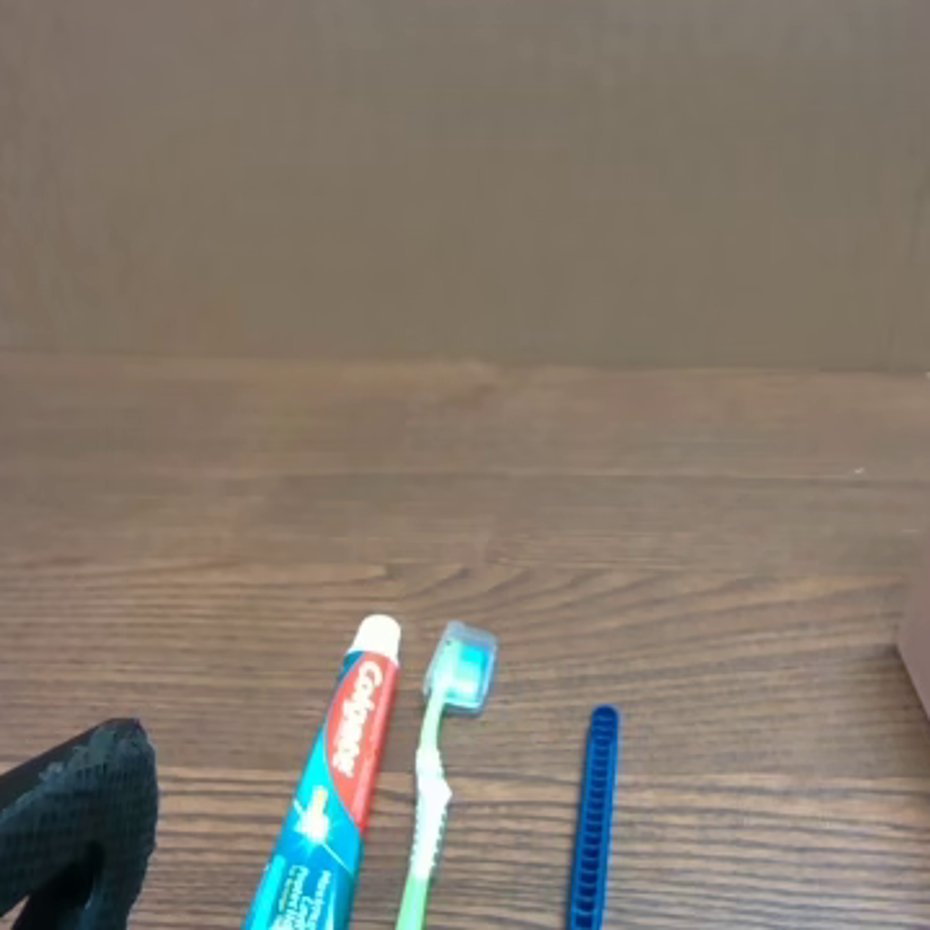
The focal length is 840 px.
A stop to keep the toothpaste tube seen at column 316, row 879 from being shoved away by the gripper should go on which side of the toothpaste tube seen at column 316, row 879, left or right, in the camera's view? left
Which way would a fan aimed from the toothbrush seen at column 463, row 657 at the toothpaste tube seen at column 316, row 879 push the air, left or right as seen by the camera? left
